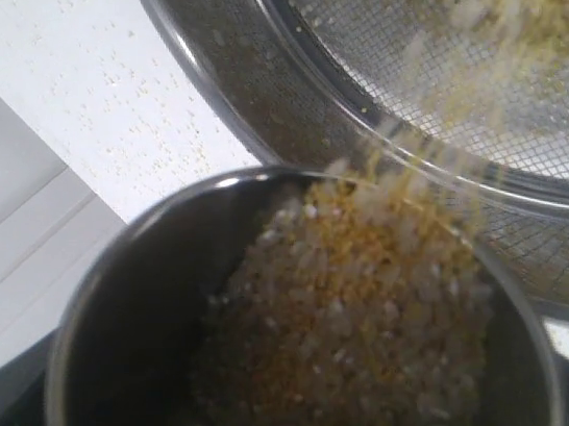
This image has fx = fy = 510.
which of the surface at (x=336, y=340) and the surface at (x=307, y=75) does the camera see from farther away
Answer in a sentence. -> That's the surface at (x=307, y=75).
the depth at the surface at (x=25, y=287)? Tell me briefly. -> 81.2 centimeters or so.
Which is the more faraway one, the surface at (x=101, y=0) or the surface at (x=376, y=43)? Answer in a sentence. -> That would be the surface at (x=101, y=0).
Now determine: the surface at (x=41, y=194) or the surface at (x=103, y=98), which is farther from the camera? Tell me briefly. -> the surface at (x=41, y=194)
how far the surface at (x=336, y=340) from the surface at (x=25, y=287)
Tell me briefly. -> Looks like 84.1 centimeters.
